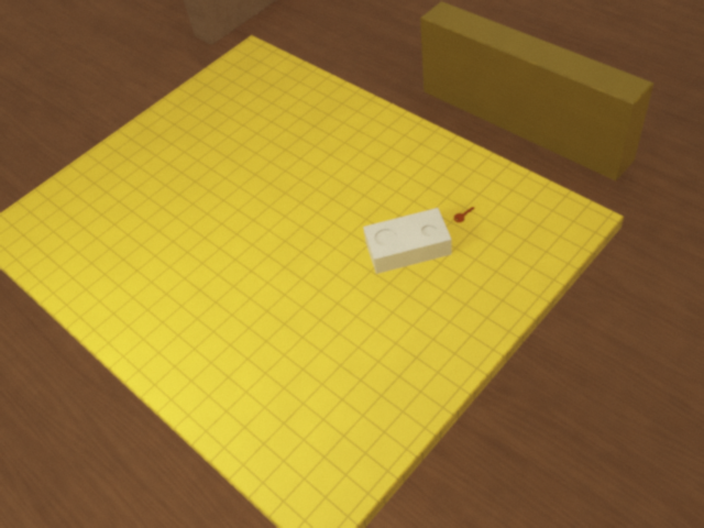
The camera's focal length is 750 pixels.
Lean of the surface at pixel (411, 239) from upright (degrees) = 90
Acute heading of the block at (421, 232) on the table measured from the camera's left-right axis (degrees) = 13
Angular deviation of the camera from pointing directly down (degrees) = 39
